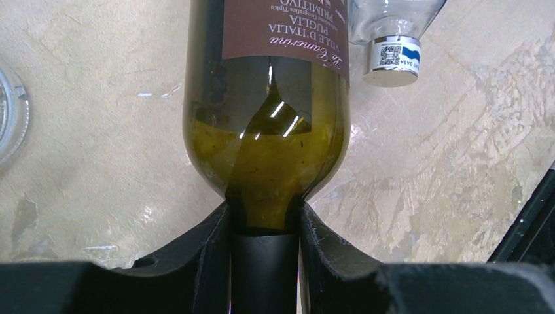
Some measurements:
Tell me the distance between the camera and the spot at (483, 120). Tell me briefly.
About 10.2 inches from the camera.
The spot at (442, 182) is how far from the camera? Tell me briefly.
Somewhere near 9.9 inches.
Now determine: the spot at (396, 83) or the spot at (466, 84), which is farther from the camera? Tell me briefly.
The spot at (466, 84), by depth.
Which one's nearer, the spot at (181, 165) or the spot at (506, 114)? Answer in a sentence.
It looks like the spot at (181, 165) is nearer.
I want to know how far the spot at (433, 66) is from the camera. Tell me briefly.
Somewhere near 9.8 inches.
